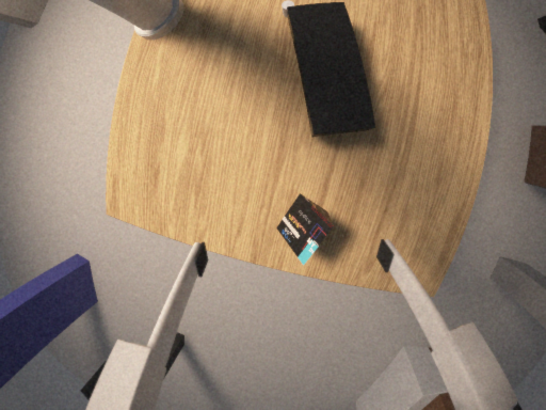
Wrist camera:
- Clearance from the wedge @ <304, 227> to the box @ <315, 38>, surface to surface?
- 7 centimeters
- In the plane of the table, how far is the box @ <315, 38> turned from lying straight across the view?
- 81°
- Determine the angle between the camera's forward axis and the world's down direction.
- 15°
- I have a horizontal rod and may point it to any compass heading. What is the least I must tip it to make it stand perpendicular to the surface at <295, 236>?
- 37°
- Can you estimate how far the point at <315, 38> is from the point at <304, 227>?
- 23 centimeters
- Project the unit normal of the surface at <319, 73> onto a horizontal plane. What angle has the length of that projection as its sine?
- 0°
